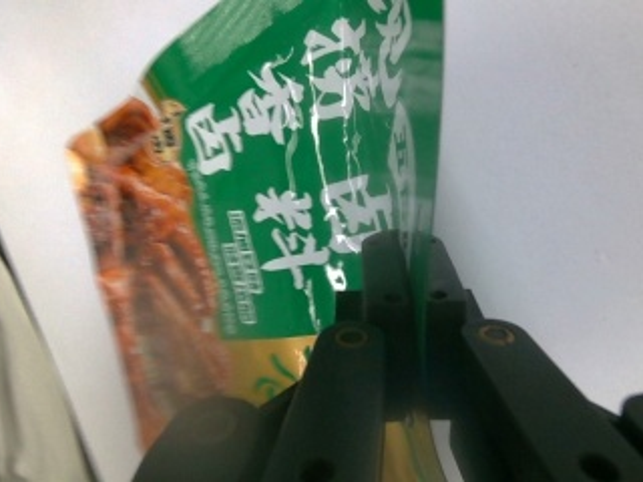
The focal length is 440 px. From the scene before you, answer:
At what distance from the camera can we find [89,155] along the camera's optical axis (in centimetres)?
21.8

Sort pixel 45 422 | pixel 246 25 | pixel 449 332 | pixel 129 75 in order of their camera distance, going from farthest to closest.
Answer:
pixel 45 422
pixel 129 75
pixel 246 25
pixel 449 332

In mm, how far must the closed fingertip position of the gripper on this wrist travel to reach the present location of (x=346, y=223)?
74

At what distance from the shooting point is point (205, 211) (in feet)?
0.665

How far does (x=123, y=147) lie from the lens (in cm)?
21.3

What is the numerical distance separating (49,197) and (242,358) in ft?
0.418

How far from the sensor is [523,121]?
160 millimetres

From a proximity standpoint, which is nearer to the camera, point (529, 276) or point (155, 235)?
point (529, 276)

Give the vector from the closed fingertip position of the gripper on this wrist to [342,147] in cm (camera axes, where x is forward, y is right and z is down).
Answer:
(6.9, -1.0, -4.5)

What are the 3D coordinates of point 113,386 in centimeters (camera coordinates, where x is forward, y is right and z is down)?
(22.9, -10.4, 7.3)

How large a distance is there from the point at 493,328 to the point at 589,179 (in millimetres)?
115

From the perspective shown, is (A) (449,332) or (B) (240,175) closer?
(A) (449,332)

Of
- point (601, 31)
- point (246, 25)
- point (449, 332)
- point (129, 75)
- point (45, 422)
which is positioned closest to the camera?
point (449, 332)

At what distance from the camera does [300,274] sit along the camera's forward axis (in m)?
0.193

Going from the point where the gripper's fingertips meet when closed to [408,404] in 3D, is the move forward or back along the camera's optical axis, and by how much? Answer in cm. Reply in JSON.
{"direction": "back", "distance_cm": 2.8}

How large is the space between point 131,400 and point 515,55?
0.235 m

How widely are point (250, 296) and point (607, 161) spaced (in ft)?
0.513

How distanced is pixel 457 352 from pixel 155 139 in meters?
0.177

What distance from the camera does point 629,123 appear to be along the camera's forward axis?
15.0 centimetres

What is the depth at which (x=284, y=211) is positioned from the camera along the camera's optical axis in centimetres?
19.1

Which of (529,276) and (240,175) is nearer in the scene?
(529,276)

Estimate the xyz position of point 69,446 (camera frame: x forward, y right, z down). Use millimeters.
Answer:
(379, -207, 170)

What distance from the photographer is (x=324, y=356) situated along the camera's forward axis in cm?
7.0

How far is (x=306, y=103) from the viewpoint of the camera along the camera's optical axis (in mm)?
182

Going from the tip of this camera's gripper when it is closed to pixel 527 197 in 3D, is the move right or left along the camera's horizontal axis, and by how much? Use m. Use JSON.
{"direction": "right", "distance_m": 0.061}

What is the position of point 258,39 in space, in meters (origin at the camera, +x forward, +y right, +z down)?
(0.185, -0.026, -0.085)

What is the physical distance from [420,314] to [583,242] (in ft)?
0.368
